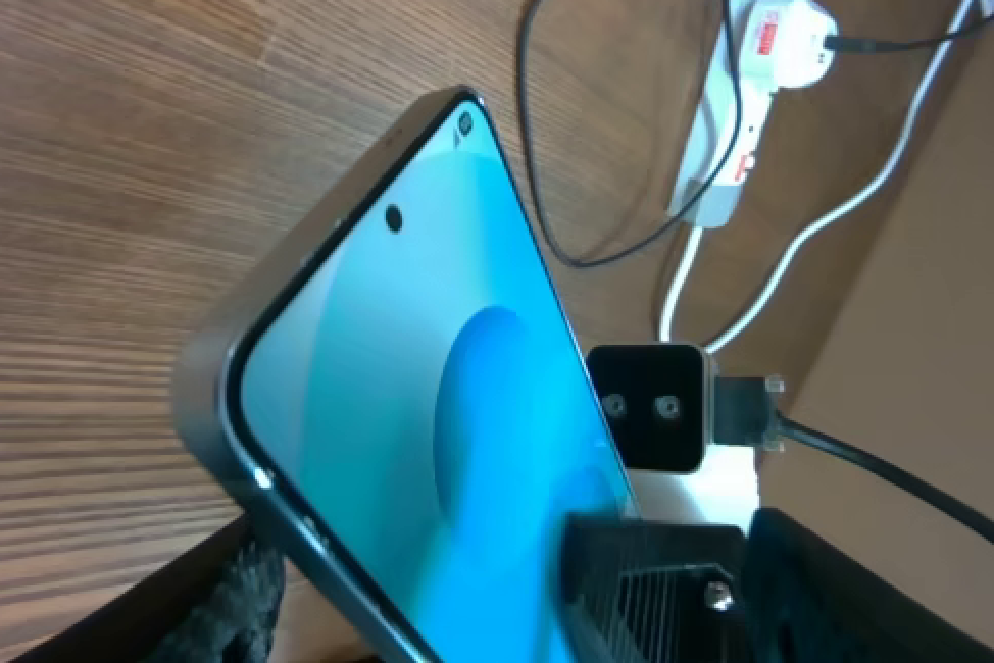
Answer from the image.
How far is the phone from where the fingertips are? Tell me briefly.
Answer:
About 1.2 inches.
